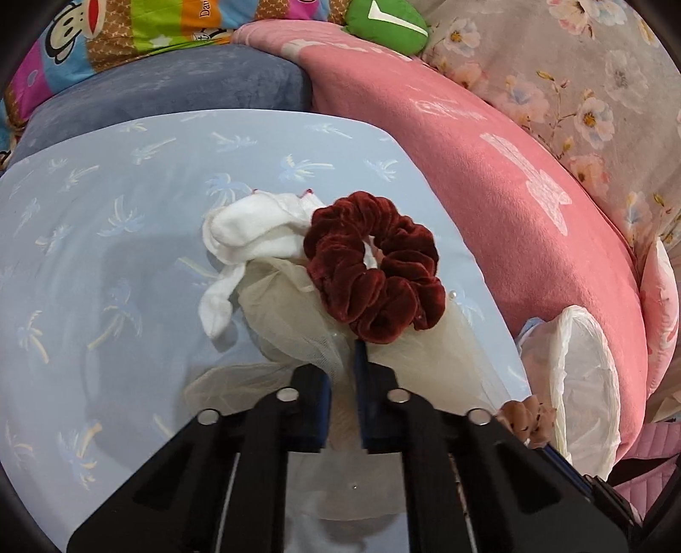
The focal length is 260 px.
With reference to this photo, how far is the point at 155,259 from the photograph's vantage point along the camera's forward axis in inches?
5.53

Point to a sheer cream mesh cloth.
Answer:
(297,314)

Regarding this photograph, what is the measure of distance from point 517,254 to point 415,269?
0.285 metres

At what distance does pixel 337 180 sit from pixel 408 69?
0.568 meters

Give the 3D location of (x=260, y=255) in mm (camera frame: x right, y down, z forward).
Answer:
(-42, -11, 124)

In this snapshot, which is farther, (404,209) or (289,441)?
(404,209)

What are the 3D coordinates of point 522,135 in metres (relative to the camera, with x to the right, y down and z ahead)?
(0.515, -0.419, 0.555)

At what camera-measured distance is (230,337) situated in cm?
13.5

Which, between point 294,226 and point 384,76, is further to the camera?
point 384,76

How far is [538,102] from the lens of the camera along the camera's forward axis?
562 mm

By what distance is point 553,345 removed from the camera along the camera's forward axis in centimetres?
19.5

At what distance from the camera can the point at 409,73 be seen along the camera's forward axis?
0.476m

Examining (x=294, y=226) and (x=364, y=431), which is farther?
(x=294, y=226)

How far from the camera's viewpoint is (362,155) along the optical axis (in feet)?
0.895

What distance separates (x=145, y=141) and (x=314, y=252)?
251 mm

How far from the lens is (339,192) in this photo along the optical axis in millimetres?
225

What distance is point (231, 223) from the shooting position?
11.1cm

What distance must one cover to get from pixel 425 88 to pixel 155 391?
0.625 metres
